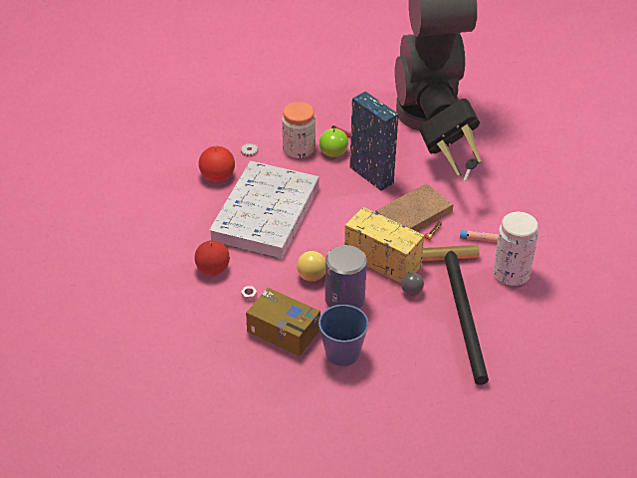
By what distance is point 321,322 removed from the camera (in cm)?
202.8

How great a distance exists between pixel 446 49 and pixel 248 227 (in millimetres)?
553

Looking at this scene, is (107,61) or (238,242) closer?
(238,242)

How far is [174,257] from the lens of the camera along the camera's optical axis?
2240mm

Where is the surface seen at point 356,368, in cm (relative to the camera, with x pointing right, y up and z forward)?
(6.7, -22.8, 204.5)

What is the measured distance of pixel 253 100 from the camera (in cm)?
259.8

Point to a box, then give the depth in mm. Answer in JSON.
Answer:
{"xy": [283, 321], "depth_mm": 2054}

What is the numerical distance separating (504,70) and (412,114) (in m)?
0.310

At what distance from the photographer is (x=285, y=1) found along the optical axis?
2887 millimetres

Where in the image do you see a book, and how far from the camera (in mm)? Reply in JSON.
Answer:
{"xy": [265, 209], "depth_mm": 2293}

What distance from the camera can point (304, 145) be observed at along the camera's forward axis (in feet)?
7.955

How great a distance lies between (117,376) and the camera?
2028mm

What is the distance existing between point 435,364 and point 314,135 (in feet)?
2.021

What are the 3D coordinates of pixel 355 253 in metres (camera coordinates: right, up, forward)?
(0.067, -0.026, 2.095)

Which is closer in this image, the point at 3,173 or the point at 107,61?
the point at 3,173

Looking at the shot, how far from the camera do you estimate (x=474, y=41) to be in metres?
2.769

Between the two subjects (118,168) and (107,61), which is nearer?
(118,168)

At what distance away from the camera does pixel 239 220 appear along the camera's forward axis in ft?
7.447

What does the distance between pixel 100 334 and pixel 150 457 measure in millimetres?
292
